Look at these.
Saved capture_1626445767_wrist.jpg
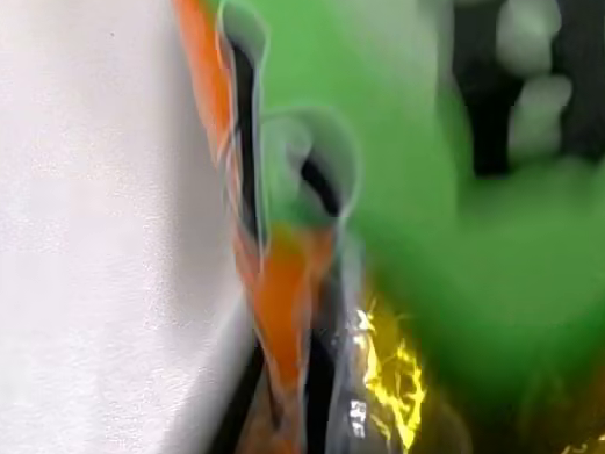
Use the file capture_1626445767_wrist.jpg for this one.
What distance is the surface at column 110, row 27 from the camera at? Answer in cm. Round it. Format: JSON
{"answer_cm": 21}
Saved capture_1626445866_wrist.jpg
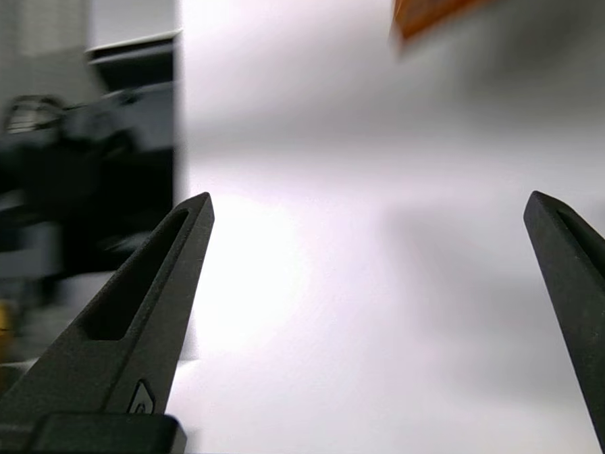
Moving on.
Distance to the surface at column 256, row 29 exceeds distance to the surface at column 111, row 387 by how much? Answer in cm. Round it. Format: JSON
{"answer_cm": 20}
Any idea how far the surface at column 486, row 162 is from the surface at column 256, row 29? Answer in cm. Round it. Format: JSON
{"answer_cm": 16}
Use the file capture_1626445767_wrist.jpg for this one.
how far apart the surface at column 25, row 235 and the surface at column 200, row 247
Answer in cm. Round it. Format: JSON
{"answer_cm": 5}
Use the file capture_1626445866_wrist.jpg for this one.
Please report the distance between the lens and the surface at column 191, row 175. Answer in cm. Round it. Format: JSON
{"answer_cm": 28}
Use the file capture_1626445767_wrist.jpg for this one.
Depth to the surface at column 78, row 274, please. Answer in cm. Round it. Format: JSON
{"answer_cm": 22}
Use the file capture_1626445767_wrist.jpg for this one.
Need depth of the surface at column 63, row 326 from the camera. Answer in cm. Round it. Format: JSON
{"answer_cm": 23}
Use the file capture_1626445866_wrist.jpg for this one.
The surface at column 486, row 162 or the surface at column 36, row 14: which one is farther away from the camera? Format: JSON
{"answer": "surface at column 36, row 14"}
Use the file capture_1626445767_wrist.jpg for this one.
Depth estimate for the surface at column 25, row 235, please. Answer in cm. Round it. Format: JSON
{"answer_cm": 22}
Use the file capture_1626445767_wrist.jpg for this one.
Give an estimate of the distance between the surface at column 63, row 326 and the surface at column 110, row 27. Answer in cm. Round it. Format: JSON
{"answer_cm": 9}
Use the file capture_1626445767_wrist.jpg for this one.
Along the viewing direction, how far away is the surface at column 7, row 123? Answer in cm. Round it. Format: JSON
{"answer_cm": 22}
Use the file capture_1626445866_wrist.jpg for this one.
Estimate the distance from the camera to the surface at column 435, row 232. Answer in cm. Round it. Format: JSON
{"answer_cm": 24}
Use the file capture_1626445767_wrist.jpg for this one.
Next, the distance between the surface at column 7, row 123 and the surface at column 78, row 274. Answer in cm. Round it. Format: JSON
{"answer_cm": 5}
